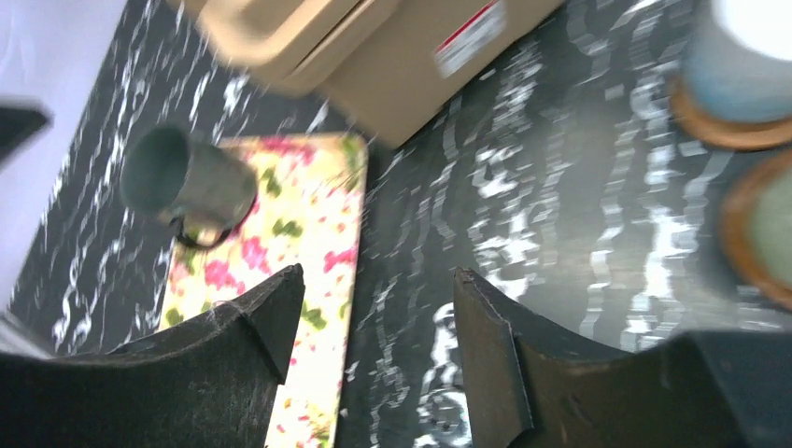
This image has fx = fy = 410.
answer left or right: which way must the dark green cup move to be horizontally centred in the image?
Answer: right
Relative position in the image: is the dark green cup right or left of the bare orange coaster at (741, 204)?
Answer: left
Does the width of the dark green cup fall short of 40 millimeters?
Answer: no
